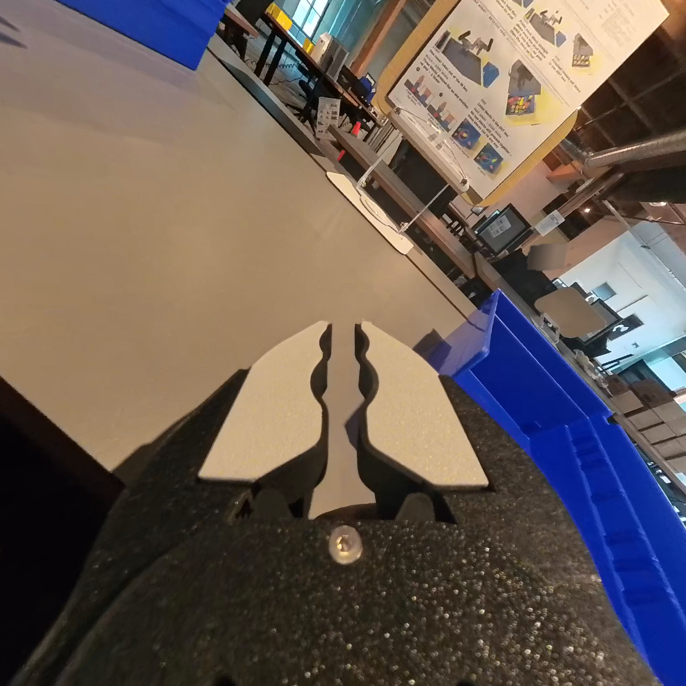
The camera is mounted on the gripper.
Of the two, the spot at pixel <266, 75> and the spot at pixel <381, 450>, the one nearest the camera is the spot at pixel <381, 450>.
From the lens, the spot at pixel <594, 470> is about 30.4cm away.
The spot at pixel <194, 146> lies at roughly 30.3cm from the camera.
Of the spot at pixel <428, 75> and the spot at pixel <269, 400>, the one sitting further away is the spot at pixel <428, 75>.
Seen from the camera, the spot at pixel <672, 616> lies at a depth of 18.0cm.
